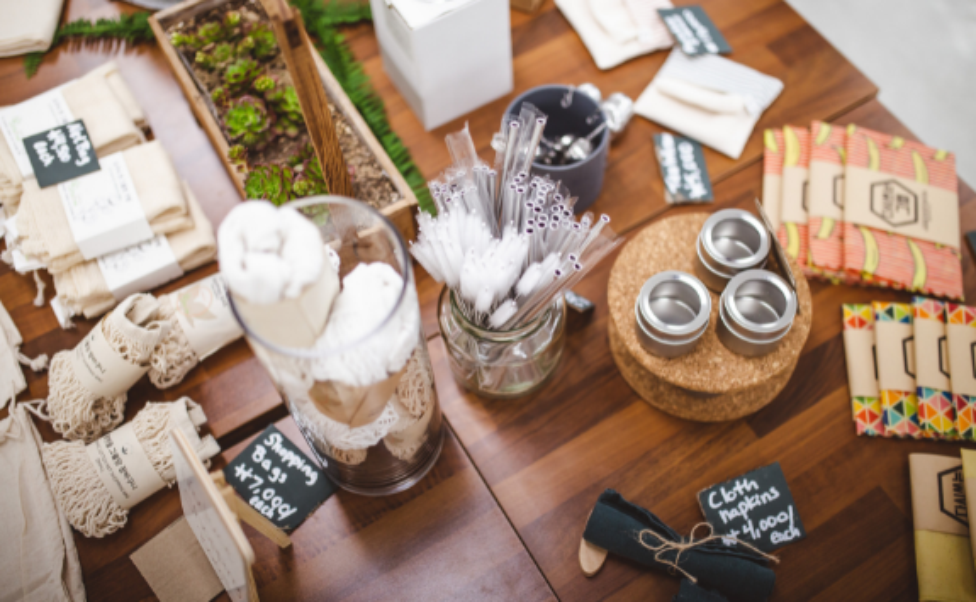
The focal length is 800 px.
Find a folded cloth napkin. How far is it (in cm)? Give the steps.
Position in the image: (56, 226)
Opposite edges: (17, 239), (179, 180)
Apparent size = sqrt((179 - 17)^2 + (239 - 180)^2) = 172 px
Real size: about 17.7 cm
Distance = focal length * real size / apparent size = 800 * 17.7 / 172 = 82.3 cm
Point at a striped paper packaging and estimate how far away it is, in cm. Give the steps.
Position in the image: (900, 209)
Opposite edges: (875, 133), (925, 294)
Apparent size = sqrt((925 - 875)^2 + (294 - 133)^2) = 169 px
Real size: about 17.7 cm
Distance = focal length * real size / apparent size = 800 * 17.7 / 169 = 83.8 cm
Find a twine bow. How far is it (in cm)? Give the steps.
Position in the image: (689, 546)
Opposite edges: (637, 540), (778, 558)
Apparent size = sqrt((778 - 637)^2 + (558 - 540)^2) = 142 px
Real size: about 12.2 cm
Distance = focal length * real size / apparent size = 800 * 12.2 / 142 = 68.7 cm
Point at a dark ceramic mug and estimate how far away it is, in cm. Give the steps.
Position in the image: (576, 126)
Opposite edges: (549, 85), (594, 200)
Apparent size = sqrt((594 - 549)^2 + (200 - 85)^2) = 123 px
Real size: about 13.0 cm
Distance = focal length * real size / apparent size = 800 * 13.0 / 123 = 84.6 cm
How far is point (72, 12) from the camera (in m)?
1.031
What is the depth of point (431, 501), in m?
0.744
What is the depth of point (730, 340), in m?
0.716
